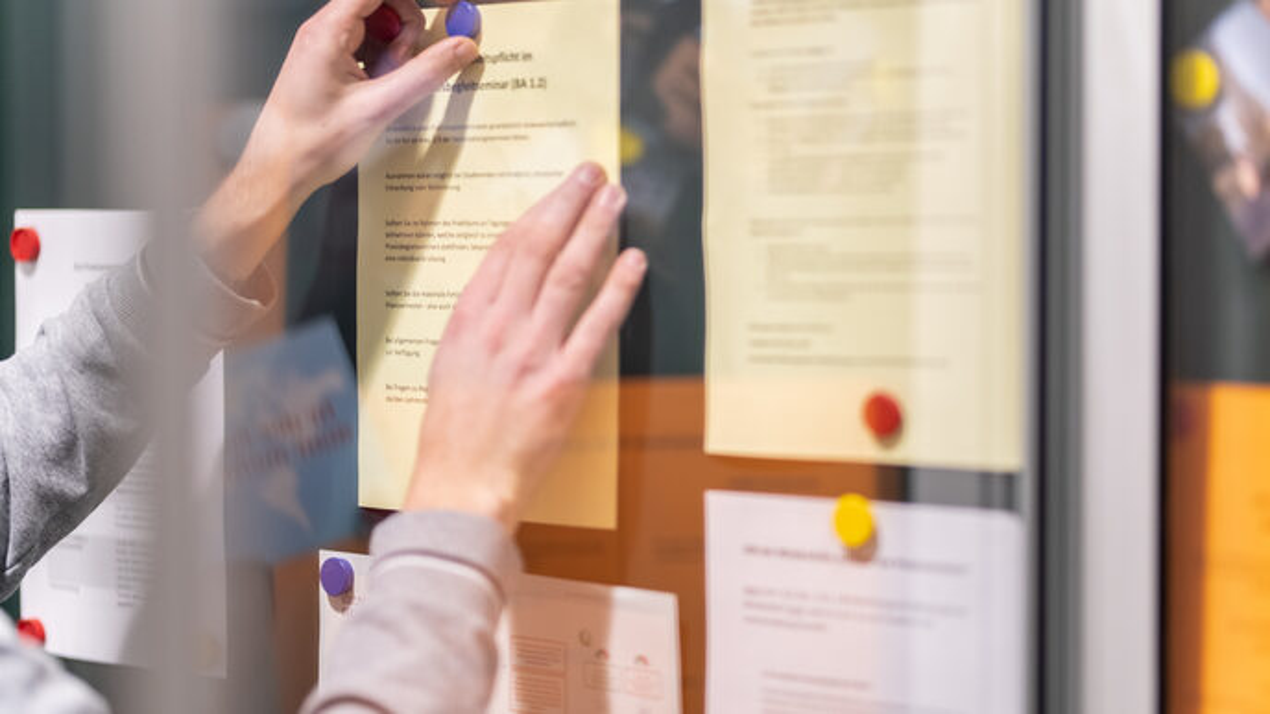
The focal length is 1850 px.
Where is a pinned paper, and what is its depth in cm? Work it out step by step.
Location: (290, 445)
Edges: (281, 559), (298, 329)
Apparent span = √((298 - 281)² + (559 - 329)²) = 231 px
True span ≈ 13.6 cm
Depth = focal length · true span / apparent span = 1850 · 13.6 / 231 = 108.9 cm
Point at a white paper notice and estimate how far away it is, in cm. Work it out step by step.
Location: (126, 521)
Edges: (82, 211), (141, 665)
Apparent span = √((141 - 82)² + (665 - 211)²) = 458 px
True span ≈ 29.5 cm
Depth = focal length · true span / apparent span = 1850 · 29.5 / 458 = 119.2 cm
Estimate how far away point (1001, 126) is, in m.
0.90
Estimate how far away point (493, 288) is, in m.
0.98
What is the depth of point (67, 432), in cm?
112.0
